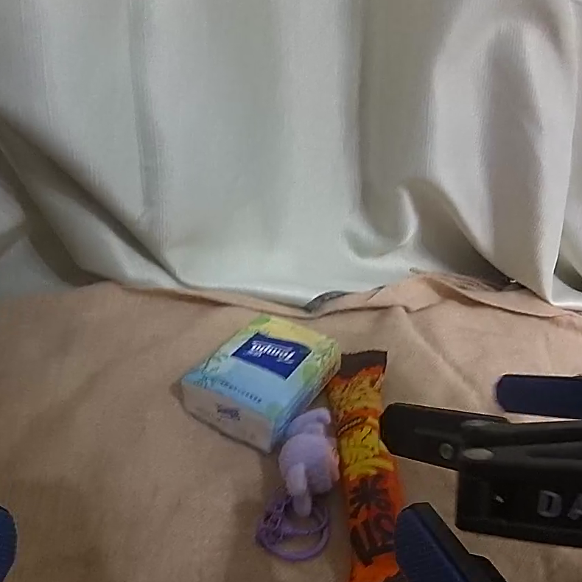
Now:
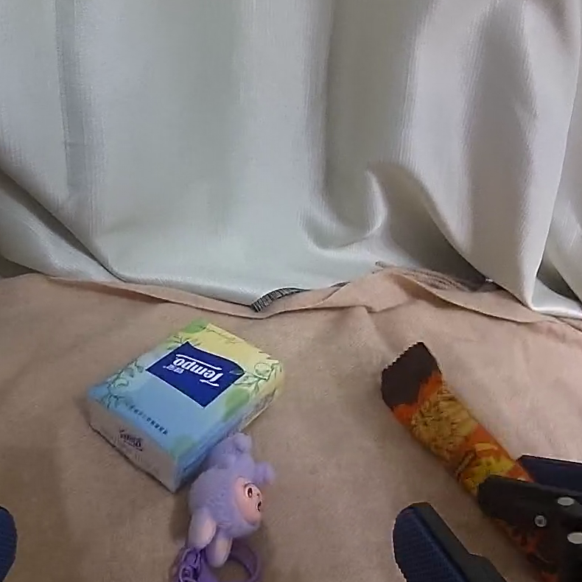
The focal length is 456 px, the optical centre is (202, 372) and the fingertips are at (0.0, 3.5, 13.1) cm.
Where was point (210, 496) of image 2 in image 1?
[303, 455]
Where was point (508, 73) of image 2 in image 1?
[515, 92]
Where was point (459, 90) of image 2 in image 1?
[473, 111]
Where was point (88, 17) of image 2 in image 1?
[156, 55]
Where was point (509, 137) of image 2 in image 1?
[520, 149]
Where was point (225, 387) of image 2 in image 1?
[298, 362]
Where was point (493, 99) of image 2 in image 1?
[504, 116]
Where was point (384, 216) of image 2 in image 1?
[415, 226]
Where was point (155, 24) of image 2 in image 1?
[212, 63]
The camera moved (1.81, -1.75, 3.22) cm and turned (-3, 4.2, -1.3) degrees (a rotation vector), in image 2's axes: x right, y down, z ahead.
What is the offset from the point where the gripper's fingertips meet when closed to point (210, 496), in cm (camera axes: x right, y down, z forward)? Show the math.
Match in image 1: (303, 455)
Lens distortion: small
Without the rotation = (303, 455) rotated by (3, -4.2, 1.3) degrees = (266, 431)
Parallax in y = 431 - 496 = -65 px
Pixels from centre = 431 - 372 = 59 px
Depth = (focal length · move down - pixels from centre · move ahead) / parallax = (456 · (-1.75) - 59 · 3.22) / (-65) = (-798 - 189.98) / (-65) = -987.98 / (-65) = 15.2 cm
Right of the camera = (x - centre x) · depth / focal length = (210 - 202) · 15.2 / 456 = 0.3 cm
Down from the camera = (y - centre y) · depth / focal length = (496 - 372) · 15.2 / 456 = 4.1 cm
From the fingertips = (right, down, depth) - fingertips = (0.3, 4.1, 15.2) - (0.0, 3.5, 13.1) = (0.3, 0.6, 2.1) cm
Between the fingers? no
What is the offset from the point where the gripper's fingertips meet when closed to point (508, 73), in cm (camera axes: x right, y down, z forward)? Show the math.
Match in image 1: (515, 92)
Lens distortion: too large to triangulate
Depth by eye ≈ 16.8 cm
Right of the camera ≈ 17.0 cm
Down from the camera ≈ -16.6 cm
From the fingertips = (right, down, depth) - fingertips = (17.0, -16.6, 16.8) - (0.0, 3.5, 13.1) = (17.0, -20.1, 3.7) cm
Between the fingers? no
